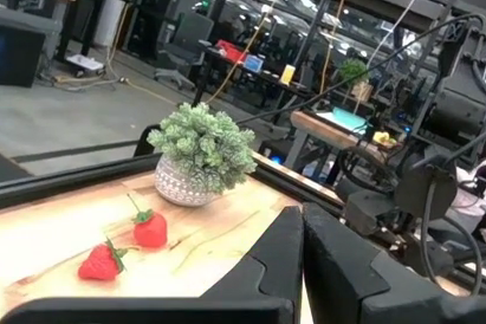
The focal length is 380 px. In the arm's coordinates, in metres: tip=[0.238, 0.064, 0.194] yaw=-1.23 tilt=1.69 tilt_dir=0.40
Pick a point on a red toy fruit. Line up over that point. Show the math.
Red toy fruit: pixel (101, 267)
Spot straight below the gripper: below the image
Error right in the image ≈ -0.092 m
Error up in the image ≈ 0.210 m
Image right, in the arm's axes = (cos(yaw), sin(yaw)) = (cos(-1.23), sin(-1.23)) = (0.334, -0.942)
Image up, in the arm's axes = (-sin(yaw), cos(yaw)) = (0.942, 0.334)
Move = error right * image right + error up * image up = -0.092 * (0.334, -0.942) + 0.210 * (0.942, 0.334) = (0.167, 0.157) m
Target = tip + move = (0.238, 0.064) + (0.167, 0.157) = (0.405, 0.221) m
Distance to move = sqrt(0.167^2 + 0.157^2) = 0.229 m
Lined up before the move (within 0.02 m)? 0.229 >= 0.02, so no
